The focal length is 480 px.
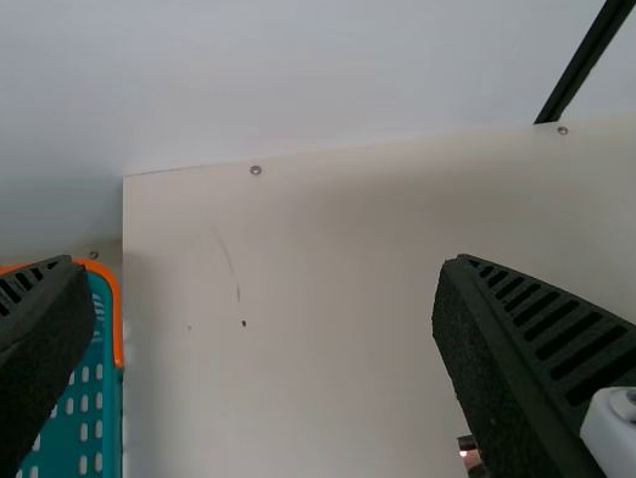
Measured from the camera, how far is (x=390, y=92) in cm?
57.8

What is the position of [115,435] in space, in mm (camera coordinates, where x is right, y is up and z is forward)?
(-176, -171, 406)

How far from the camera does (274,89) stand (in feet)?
1.756

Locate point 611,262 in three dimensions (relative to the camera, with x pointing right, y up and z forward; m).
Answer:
(0.346, -0.028, 0.573)

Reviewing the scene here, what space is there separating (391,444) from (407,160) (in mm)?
354

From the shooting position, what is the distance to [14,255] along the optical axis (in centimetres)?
69.0

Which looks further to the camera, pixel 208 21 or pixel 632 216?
pixel 632 216

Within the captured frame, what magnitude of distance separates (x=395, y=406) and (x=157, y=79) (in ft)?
1.358

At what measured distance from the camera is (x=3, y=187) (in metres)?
0.570

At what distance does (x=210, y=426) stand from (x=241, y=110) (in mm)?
344

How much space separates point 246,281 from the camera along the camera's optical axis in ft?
1.755

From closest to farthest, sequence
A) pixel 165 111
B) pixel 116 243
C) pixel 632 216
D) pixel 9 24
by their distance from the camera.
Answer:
pixel 9 24 → pixel 165 111 → pixel 632 216 → pixel 116 243

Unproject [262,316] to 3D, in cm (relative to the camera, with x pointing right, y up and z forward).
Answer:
(-6.0, -8.3, 51.5)

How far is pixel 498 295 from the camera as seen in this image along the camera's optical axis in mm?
99

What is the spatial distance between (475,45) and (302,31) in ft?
0.678

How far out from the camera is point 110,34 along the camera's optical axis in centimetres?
43.6

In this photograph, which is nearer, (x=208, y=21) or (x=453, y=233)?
(x=208, y=21)

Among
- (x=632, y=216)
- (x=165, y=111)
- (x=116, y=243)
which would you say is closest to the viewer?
(x=165, y=111)

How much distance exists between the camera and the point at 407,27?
50.3 centimetres

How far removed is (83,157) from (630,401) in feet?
1.977

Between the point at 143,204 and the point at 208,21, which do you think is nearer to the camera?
the point at 208,21

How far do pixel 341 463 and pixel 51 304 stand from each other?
0.410 m

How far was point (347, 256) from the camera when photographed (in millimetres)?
558
